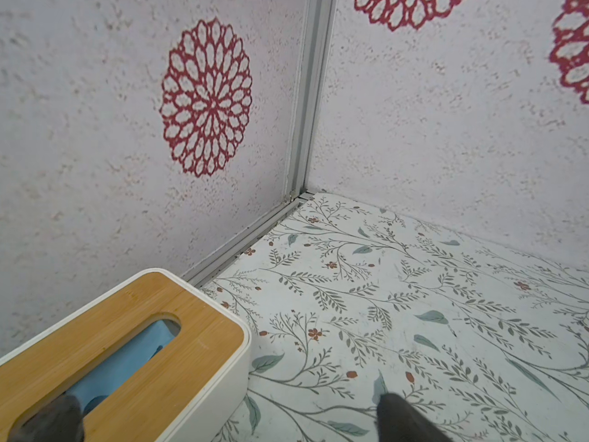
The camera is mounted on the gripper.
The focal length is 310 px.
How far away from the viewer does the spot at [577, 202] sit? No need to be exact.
49 cm

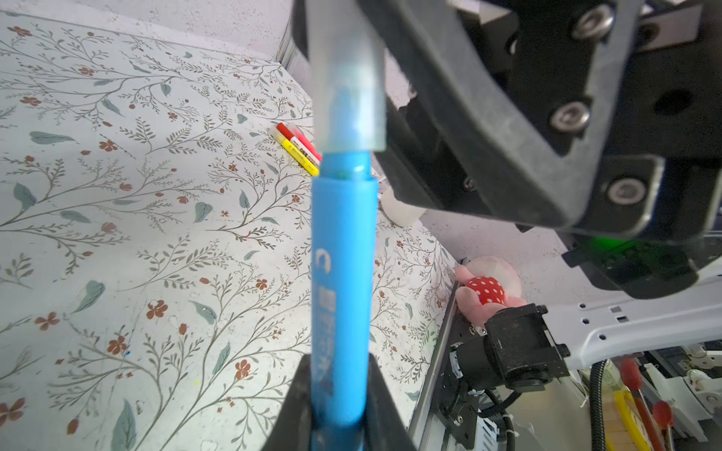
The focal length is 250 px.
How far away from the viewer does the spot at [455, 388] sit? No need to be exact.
37 cm

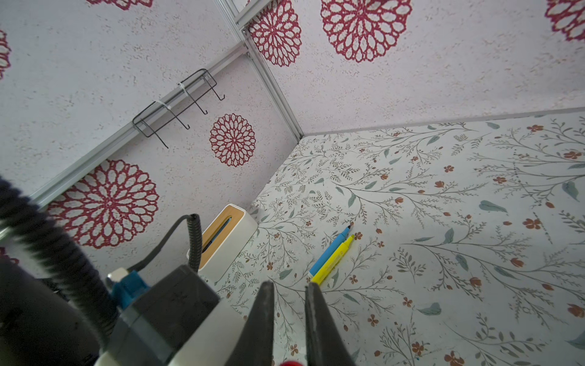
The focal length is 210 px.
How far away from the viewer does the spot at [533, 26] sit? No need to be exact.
34 cm

